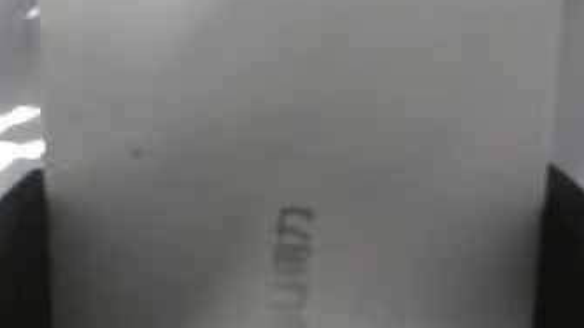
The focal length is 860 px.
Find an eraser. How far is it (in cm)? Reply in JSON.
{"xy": [302, 58], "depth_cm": 10.2}
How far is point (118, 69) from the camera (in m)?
0.102
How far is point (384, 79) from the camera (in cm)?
10.2
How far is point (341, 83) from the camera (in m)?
0.102
